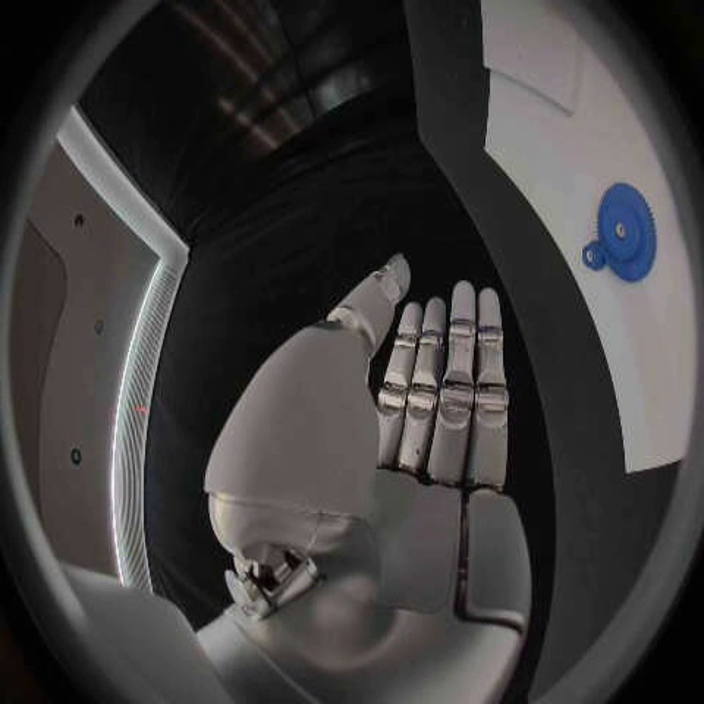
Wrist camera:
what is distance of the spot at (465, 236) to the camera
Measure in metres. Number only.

0.653

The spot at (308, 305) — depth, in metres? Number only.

0.775

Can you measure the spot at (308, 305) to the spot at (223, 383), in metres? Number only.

0.492

